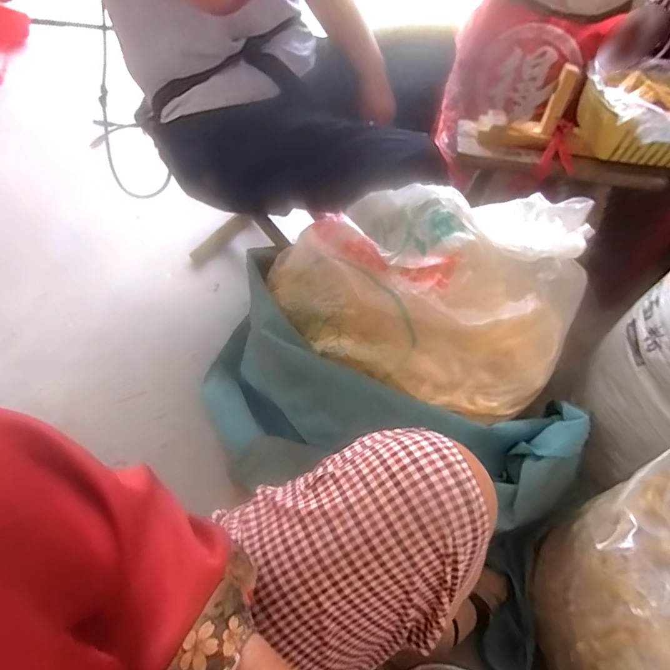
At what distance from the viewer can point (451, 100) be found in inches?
42.41

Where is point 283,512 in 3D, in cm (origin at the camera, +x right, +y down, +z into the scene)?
(-3.9, 13.5, 34.3)

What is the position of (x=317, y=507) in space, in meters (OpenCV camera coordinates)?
(-0.013, 0.126, 0.330)

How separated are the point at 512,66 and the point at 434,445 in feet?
2.912

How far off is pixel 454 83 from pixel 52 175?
1145 mm

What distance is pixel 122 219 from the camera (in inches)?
48.55

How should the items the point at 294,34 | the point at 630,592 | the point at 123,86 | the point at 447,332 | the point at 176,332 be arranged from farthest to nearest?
the point at 123,86 → the point at 176,332 → the point at 294,34 → the point at 447,332 → the point at 630,592

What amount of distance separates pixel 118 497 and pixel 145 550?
0.119ft

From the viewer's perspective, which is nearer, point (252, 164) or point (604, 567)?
point (604, 567)

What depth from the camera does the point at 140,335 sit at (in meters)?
0.993

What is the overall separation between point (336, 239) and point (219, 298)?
49.2 centimetres

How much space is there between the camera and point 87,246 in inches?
46.40

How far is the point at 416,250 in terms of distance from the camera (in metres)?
0.586

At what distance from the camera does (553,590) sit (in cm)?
58.3

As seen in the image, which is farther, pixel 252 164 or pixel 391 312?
pixel 252 164

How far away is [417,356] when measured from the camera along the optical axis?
0.649 meters

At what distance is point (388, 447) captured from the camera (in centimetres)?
33.7

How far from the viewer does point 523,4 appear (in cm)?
83.1

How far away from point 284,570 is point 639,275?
36.27 inches

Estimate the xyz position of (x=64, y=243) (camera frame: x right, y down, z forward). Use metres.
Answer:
(-0.704, -0.238, 1.175)

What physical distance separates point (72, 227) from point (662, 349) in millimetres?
1330

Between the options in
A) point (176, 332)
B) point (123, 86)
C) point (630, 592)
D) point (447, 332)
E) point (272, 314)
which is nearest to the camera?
point (630, 592)

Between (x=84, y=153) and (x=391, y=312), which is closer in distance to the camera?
(x=391, y=312)
